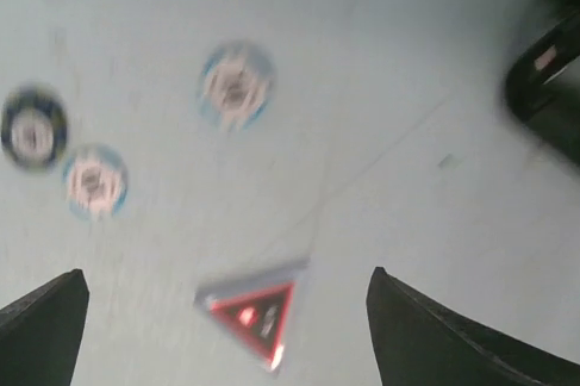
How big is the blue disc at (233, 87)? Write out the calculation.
Real size ≈ 4.9 cm
Edge pixels: (212, 120), (260, 48)
Size in pixels = √((260 − 212)² + (120 − 48)²) = 87 px
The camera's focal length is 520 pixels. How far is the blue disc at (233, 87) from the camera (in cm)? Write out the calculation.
Depth = focal length × real size ÷ size in pixels = 520 × 4.9 ÷ 87 = 29.3 cm
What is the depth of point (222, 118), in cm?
29.8
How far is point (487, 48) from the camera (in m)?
0.28
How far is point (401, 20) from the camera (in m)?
0.28
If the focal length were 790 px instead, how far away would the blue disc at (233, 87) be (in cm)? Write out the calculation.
Depth = focal length × real size ÷ size in pixels = 790 × 4.9 ÷ 87 = 44.5 cm
